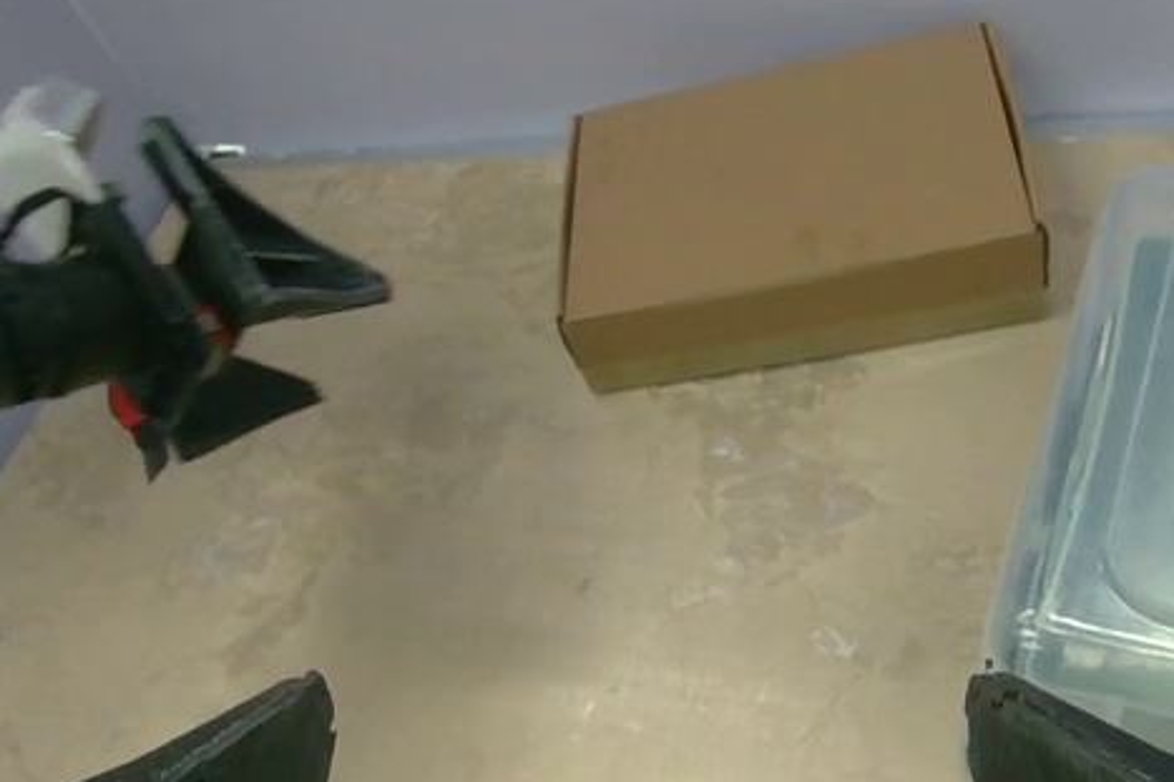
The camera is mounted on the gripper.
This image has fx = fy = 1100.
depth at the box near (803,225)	590 mm
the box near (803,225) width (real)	253 mm
